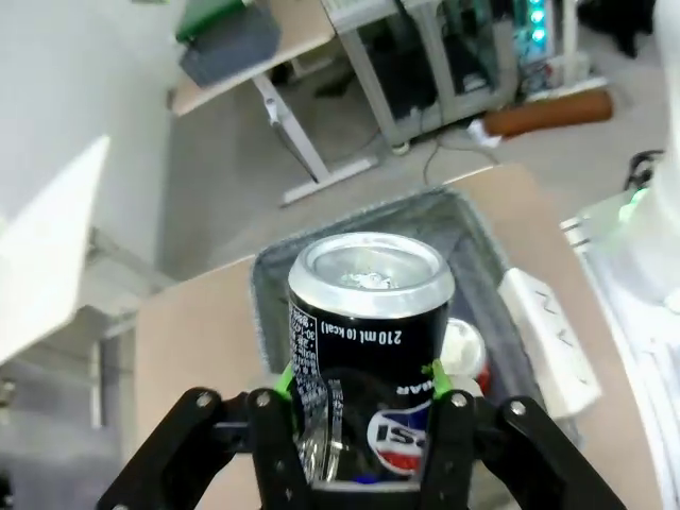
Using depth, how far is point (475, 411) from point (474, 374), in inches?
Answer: about 5.6 inches
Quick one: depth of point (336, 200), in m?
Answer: about 1.609 metres
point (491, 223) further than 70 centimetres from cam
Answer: nope
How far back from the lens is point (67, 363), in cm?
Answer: about 149.9 centimetres
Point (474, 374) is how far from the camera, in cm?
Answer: about 23.4 centimetres
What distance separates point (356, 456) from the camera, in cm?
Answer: about 12.2 centimetres
